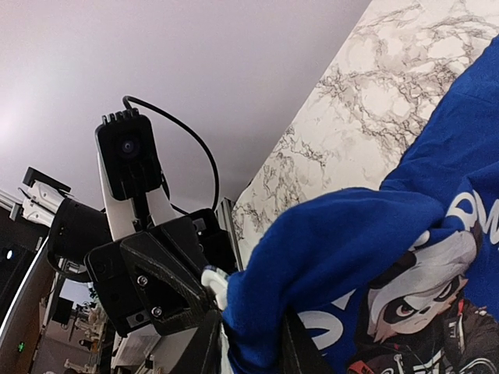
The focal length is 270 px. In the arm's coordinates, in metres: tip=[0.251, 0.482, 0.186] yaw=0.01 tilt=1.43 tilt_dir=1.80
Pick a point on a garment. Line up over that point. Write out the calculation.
Garment: pixel (382, 268)
Spot straight below the gripper: (425, 339)
Error right in the picture: about 0.042 m, after correcting for the viewing angle (in raw pixels, the point is left of the landing spot)
Error up in the picture: about 0.013 m
Picture right, in the arm's axes = (cos(yaw), sin(yaw)) = (cos(0.01), sin(0.01)) = (1.000, 0.010)
Picture up, in the arm's axes = (-sin(yaw), cos(yaw)) = (-0.010, 1.000)
Move = error right * picture right + error up * picture up = 0.042 * (1.000, 0.010) + 0.013 * (-0.010, 1.000) = (0.042, 0.013) m
New position = tip + move = (0.251, 0.482) + (0.042, 0.013) = (0.293, 0.495) m
Length of the move = sqrt(0.042^2 + 0.013^2) = 0.044 m
Lined up before the move (within 0.02 m)? 0.044 >= 0.02, so no
